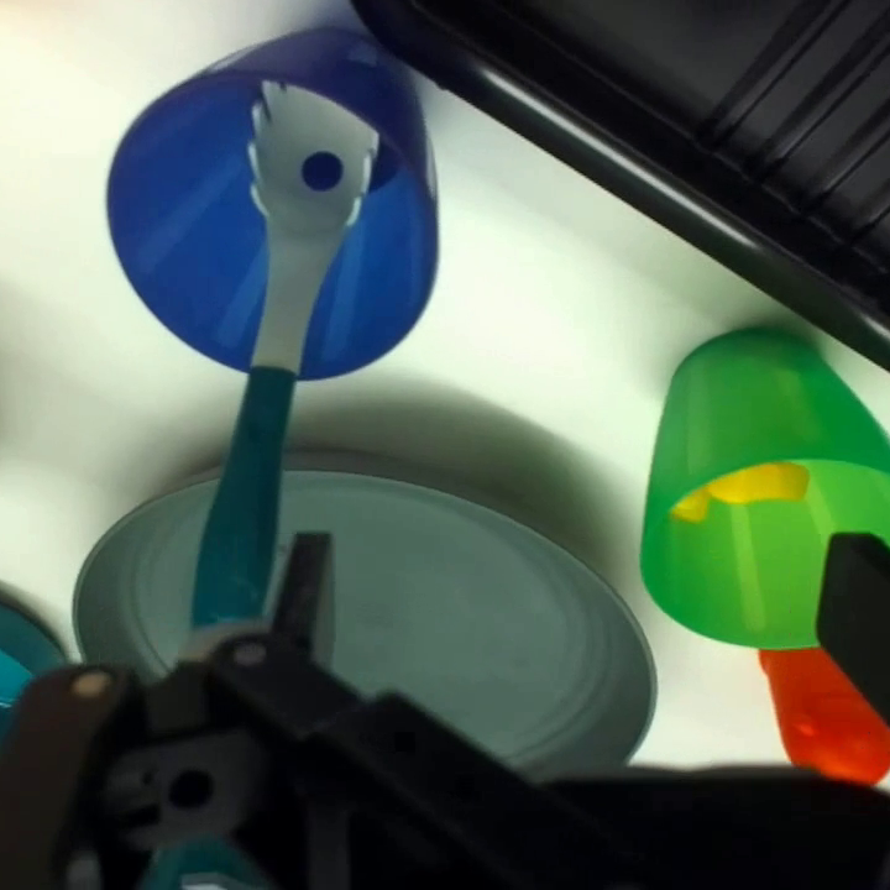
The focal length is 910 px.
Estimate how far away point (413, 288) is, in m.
0.217
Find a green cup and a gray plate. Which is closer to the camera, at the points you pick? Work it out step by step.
Green cup: at (747, 425), depth ≈ 24.3 cm
Gray plate: at (457, 593), depth ≈ 39.4 cm
Comparison: 24.3 < 39.4
Answer: green cup
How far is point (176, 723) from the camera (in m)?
0.111
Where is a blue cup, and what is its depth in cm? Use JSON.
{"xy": [192, 235], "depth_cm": 23.5}
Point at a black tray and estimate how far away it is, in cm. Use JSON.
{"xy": [792, 187], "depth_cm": 25.8}
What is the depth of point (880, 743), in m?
0.335
